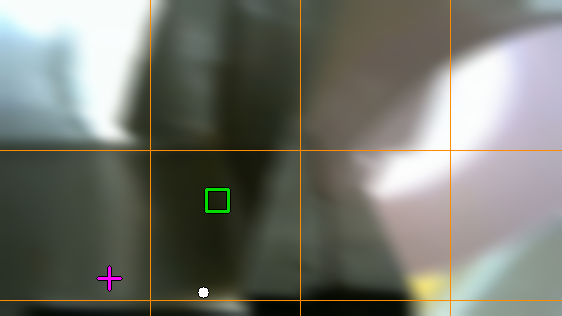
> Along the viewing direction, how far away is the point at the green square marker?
36.3 cm
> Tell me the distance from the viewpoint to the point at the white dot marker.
26.9 cm
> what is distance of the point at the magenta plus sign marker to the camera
27.4 cm
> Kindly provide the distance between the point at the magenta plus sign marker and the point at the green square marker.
13.4 cm
